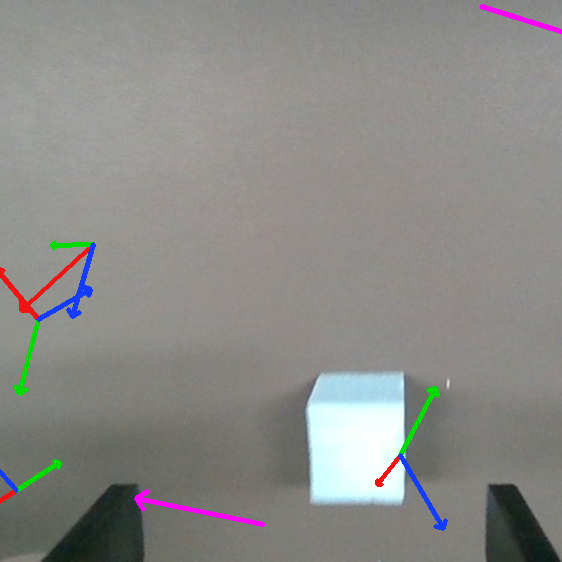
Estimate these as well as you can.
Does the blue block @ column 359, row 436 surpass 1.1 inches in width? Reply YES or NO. YES.
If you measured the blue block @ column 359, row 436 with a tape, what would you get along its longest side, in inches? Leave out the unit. 3.4
